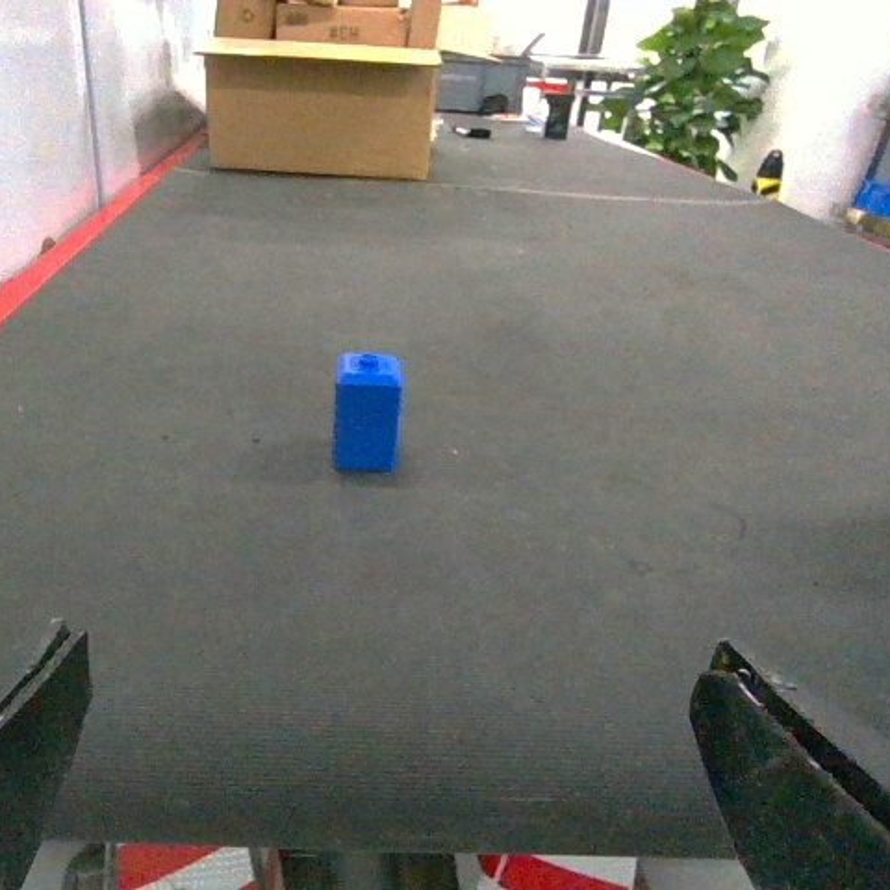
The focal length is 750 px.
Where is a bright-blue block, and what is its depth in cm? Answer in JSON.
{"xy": [369, 384], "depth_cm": 51.7}
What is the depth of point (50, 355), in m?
0.711
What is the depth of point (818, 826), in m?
0.076
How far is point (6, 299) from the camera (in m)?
0.853
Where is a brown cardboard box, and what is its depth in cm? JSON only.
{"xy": [345, 32], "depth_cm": 151.3}
